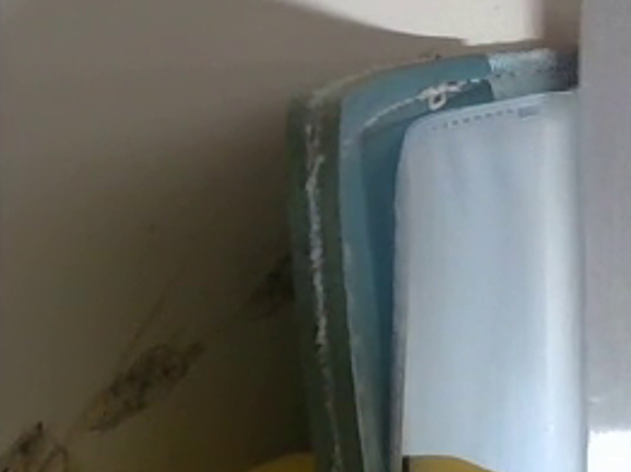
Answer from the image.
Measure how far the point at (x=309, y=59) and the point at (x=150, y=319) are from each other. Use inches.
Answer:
roughly 1.2 in
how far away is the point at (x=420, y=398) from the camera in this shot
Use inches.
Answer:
roughly 4.0 in
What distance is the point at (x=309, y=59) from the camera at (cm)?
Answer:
roughly 9.2 cm
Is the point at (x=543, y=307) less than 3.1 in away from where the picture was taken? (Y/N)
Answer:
N
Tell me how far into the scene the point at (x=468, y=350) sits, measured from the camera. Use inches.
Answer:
roughly 4.2 in
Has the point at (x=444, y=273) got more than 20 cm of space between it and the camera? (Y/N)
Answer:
N
